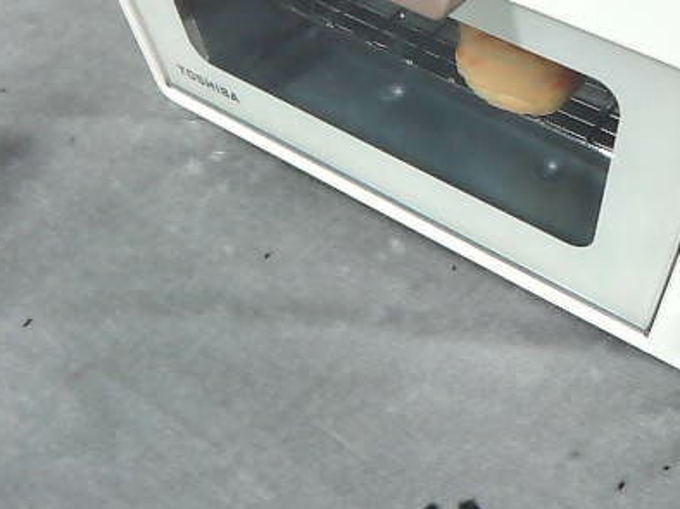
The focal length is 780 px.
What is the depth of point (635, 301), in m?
0.330
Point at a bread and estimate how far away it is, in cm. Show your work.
Location: (513, 76)
Opposite edges: (456, 55), (564, 101)
Span in the image = √((564 - 456)² + (101 - 55)²) = 117 px
True span ≈ 4.9 cm
Depth = focal length · true span / span in the image = 780 · 4.9 / 117 = 32.7 cm
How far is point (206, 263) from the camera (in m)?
0.410
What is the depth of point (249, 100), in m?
0.401
